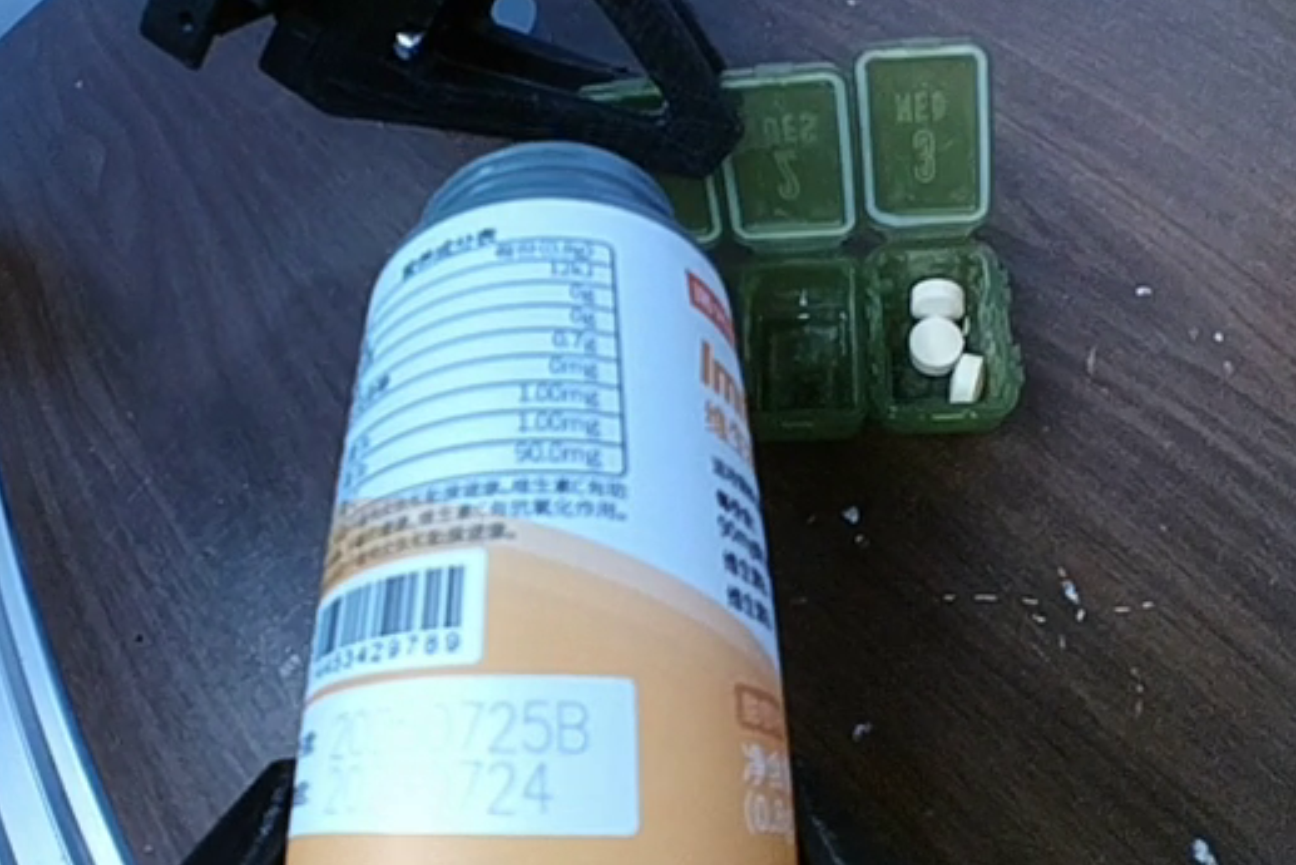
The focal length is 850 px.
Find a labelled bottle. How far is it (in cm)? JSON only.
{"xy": [545, 765], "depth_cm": 6.2}
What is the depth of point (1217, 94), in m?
0.178
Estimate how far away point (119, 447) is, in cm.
24.7
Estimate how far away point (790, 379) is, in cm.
16.9
